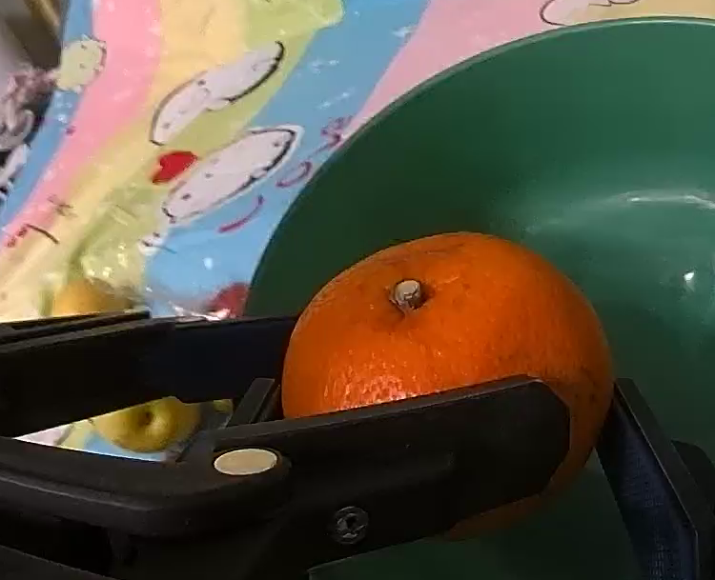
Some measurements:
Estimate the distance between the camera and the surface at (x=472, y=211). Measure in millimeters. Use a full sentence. Relative to the camera, the surface at (x=472, y=211) sits at a depth of 224 mm.
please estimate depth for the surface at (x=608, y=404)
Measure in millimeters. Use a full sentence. The camera sees the surface at (x=608, y=404) at a depth of 96 mm.
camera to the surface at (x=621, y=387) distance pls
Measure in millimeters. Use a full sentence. The range from the camera to the surface at (x=621, y=387) is 99 mm.
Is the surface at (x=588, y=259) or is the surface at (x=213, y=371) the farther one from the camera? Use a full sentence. Of the pair the surface at (x=588, y=259) and the surface at (x=213, y=371), the one farther out is the surface at (x=588, y=259).
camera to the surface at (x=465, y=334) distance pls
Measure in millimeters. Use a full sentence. Seen from the camera, the surface at (x=465, y=334) lies at a depth of 91 mm.
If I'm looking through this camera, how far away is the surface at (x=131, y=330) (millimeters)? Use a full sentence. From the look of it, the surface at (x=131, y=330) is 128 mm from the camera.
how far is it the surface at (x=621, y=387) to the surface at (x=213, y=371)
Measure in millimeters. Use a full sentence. Measured in 3D, the distance from the surface at (x=621, y=387) to the surface at (x=213, y=371) is 89 mm.
